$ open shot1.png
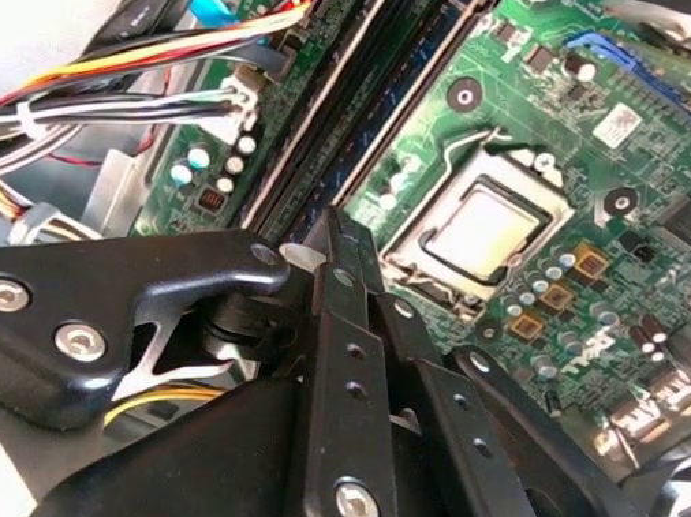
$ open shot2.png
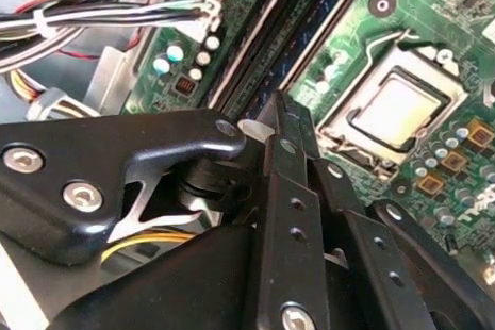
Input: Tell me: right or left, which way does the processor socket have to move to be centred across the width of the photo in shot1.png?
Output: left
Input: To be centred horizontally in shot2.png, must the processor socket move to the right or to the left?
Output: left
